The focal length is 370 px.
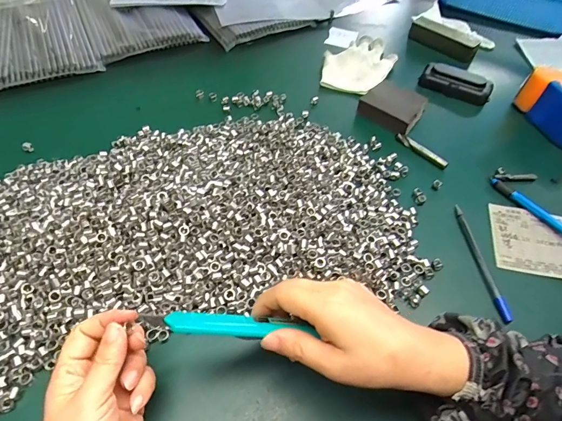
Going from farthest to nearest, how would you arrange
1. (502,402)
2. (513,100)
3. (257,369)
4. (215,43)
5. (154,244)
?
1. (215,43)
2. (513,100)
3. (154,244)
4. (257,369)
5. (502,402)

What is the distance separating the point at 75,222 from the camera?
39.2cm

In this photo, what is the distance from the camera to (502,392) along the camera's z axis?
0.780 ft

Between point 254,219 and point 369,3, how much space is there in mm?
690

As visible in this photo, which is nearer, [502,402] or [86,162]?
[502,402]

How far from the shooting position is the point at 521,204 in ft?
1.512

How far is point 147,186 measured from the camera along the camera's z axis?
0.439m

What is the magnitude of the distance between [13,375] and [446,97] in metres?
0.662

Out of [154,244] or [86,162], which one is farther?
[86,162]

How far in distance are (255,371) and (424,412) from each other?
14.4 cm

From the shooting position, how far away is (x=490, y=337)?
0.868 ft

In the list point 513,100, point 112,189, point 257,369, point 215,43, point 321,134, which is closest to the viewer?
point 257,369

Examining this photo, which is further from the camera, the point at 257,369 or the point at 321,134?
the point at 321,134

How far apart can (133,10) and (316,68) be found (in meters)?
0.364

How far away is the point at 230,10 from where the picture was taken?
696mm

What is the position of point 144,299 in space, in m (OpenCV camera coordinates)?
(-0.130, 0.085, 0.355)

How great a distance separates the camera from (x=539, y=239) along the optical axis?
17.11 inches

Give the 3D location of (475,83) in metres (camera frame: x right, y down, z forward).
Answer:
(0.309, -0.201, 0.593)

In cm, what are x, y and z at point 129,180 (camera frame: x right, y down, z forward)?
(-18.1, -3.6, 44.6)

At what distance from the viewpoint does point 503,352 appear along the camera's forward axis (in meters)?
0.251

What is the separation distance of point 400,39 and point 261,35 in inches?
10.89

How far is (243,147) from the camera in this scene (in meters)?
0.497

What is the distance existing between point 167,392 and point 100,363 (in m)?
0.094
